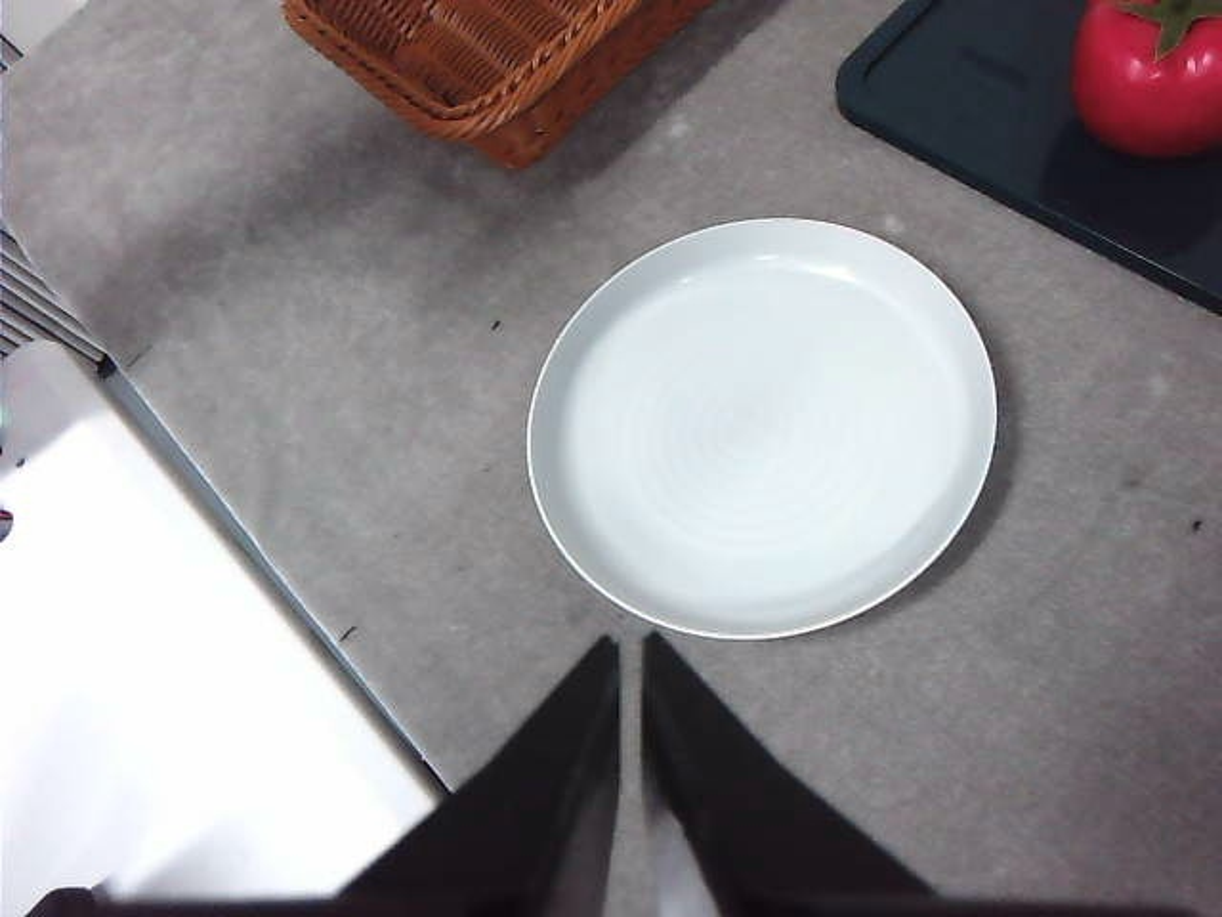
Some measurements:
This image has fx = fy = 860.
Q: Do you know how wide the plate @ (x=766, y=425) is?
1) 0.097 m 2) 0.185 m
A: 2) 0.185 m
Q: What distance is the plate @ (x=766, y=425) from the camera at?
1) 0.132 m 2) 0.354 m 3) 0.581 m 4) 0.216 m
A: 2) 0.354 m
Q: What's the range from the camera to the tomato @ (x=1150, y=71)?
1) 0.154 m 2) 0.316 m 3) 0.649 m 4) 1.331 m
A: 2) 0.316 m
